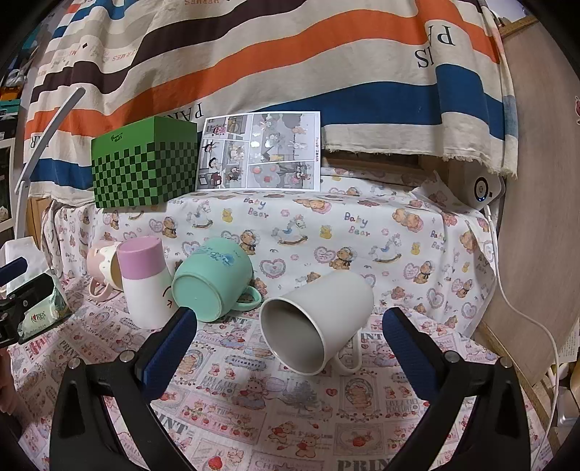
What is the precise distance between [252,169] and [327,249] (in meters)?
0.197

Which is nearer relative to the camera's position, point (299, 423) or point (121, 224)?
point (299, 423)

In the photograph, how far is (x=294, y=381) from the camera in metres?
0.189

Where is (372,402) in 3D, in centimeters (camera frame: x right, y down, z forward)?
(7.7, 14.8, 15.8)

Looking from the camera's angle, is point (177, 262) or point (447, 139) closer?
point (447, 139)

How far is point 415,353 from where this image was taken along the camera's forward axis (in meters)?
0.070

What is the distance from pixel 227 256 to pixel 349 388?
0.210 metres

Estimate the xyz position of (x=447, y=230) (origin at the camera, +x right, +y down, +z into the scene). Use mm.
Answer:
(222, -20, 256)

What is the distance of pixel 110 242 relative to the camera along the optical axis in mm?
295

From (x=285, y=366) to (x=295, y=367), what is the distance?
1.1cm

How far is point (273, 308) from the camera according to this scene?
0.223 meters

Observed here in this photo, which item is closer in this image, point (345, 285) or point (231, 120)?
point (345, 285)

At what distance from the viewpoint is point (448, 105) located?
16.7 centimetres

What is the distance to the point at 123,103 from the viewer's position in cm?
28.4

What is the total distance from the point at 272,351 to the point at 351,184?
0.296 meters

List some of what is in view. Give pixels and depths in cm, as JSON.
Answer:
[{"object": "white cup", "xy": [319, 319], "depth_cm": 17.4}, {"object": "printed cloth", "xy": [254, 409], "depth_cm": 15.4}, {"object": "pink-and-white cup", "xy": [145, 284], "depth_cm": 22.5}, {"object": "green cup", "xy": [210, 281], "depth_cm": 23.8}]

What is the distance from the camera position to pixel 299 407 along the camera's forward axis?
6.26 inches

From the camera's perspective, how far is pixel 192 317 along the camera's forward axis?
3.84 inches
